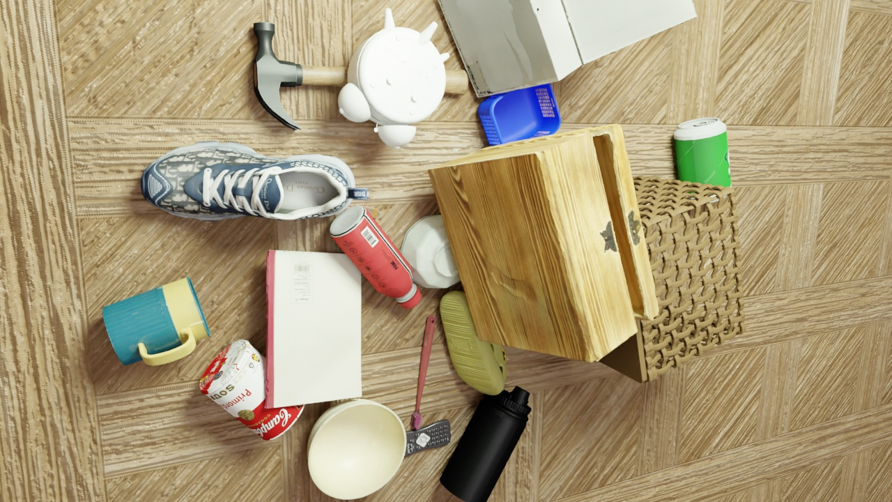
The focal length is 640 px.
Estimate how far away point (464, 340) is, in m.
0.990
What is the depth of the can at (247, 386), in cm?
87.6
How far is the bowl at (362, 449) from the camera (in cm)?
96.3
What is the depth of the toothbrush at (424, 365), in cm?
102.9
